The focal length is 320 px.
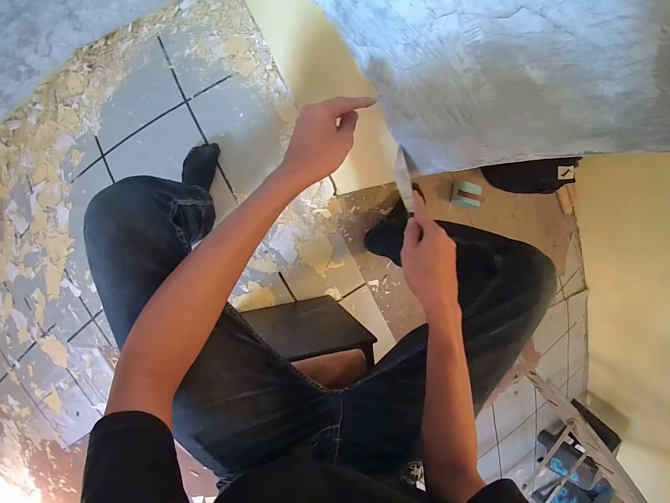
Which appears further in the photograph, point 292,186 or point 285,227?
point 285,227

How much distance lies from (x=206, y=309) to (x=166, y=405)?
0.336 feet

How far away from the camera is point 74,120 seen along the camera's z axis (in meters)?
0.63

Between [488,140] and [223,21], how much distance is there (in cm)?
86.2

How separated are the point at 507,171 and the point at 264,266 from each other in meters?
0.83

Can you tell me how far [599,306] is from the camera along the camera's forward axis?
113.0 cm

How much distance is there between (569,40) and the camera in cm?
14.6

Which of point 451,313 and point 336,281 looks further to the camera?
point 336,281

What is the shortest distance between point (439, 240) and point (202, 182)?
62.7 centimetres

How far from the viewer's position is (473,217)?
999mm

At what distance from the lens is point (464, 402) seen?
337 mm

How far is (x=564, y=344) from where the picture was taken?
122.6 centimetres

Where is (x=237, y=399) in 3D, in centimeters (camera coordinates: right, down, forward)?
(-12.4, 18.2, 35.6)

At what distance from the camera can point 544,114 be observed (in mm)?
209

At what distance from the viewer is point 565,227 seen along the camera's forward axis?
3.701ft

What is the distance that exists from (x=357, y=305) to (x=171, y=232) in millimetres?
681

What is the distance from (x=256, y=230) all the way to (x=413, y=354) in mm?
316

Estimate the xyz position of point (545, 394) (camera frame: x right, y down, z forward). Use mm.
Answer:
(709, 465, 821)

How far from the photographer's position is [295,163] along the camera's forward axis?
31.6 centimetres

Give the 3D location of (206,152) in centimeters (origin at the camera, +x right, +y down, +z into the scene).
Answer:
(-33.5, -26.2, 75.7)
